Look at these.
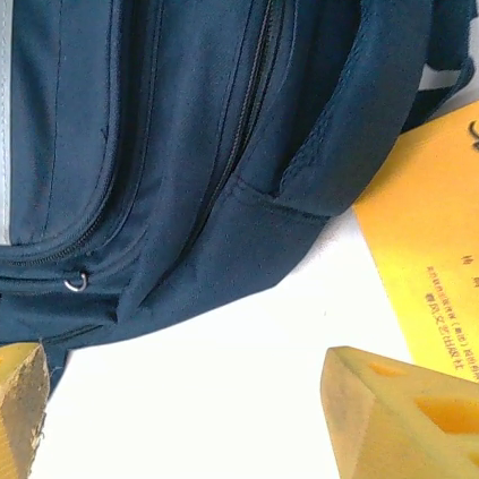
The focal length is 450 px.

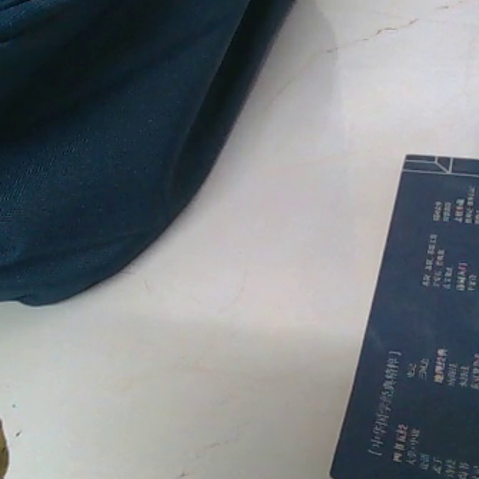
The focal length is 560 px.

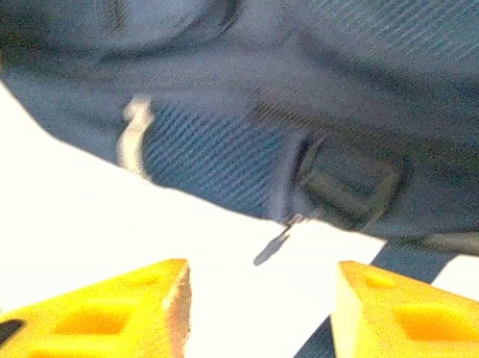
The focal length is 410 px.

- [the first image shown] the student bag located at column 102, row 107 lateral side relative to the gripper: left
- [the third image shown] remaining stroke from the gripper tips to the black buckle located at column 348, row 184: 5.7 cm
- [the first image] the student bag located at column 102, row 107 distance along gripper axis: 10.6 cm
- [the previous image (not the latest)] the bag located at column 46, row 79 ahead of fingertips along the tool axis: 11.0 cm
